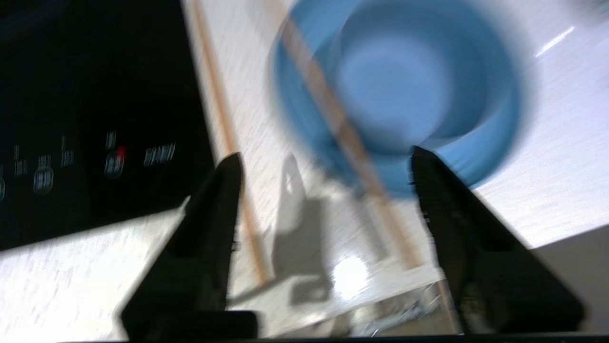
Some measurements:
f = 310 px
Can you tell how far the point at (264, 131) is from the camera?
The depth is 0.250 metres.
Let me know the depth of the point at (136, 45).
0.254 metres or so.
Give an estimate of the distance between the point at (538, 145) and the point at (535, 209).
The distance is about 0.055 metres.
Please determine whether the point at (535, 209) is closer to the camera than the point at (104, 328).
No.
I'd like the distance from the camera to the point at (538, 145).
0.258 metres, roughly.
